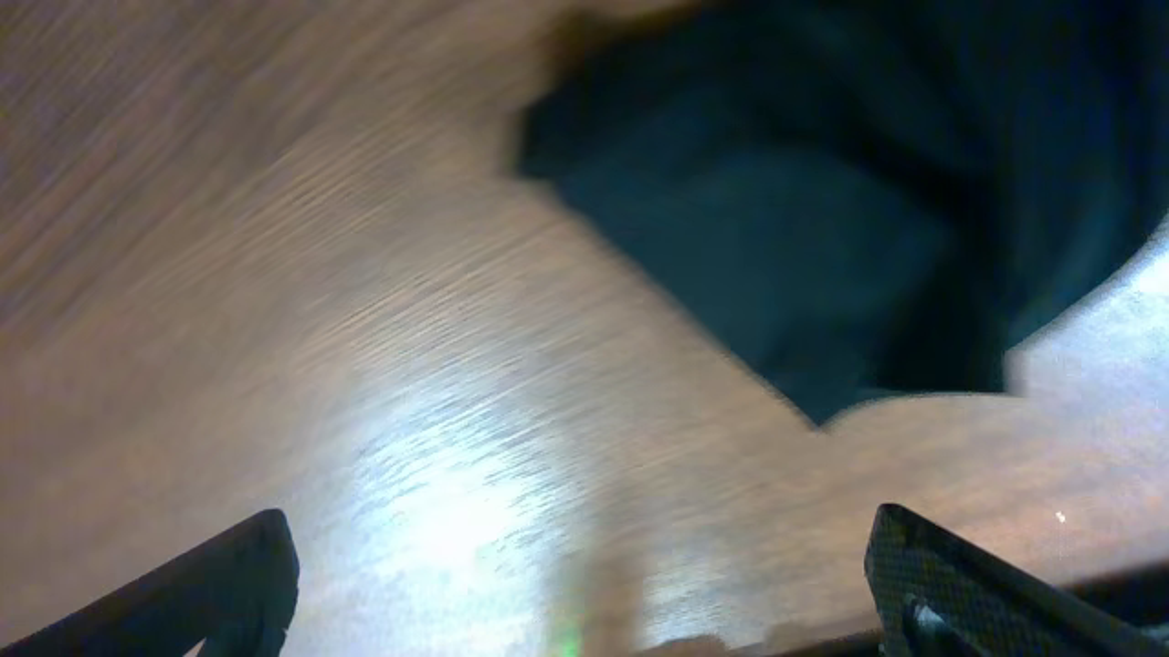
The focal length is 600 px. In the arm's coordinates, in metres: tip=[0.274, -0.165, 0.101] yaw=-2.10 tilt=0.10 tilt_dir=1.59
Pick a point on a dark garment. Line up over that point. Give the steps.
Dark garment: pixel (870, 170)
Going straight down, the gripper lands at: (613, 267)
Gap right in the picture ≈ 0.060 m
Gap up in the picture ≈ 0.041 m
Picture right, in the arm's axes = (cos(yaw), sin(yaw)) = (cos(-2.10), sin(-2.10)) = (-0.505, -0.863)
Picture up, in the arm's axes = (-sin(yaw), cos(yaw)) = (0.863, -0.505)
Move = gap right · picture right + gap up · picture up = 0.060 · (-0.505, -0.863) + 0.041 · (0.863, -0.505) = (0.005, -0.072) m
Target = tip + move = (0.274, -0.165) + (0.005, -0.072) = (0.279, -0.237) m
Length of the move = √(0.005² + (-0.072)²) = 0.072 m
Already lined up (within 0.02 m)? 0.072 ≥ 0.02, so no
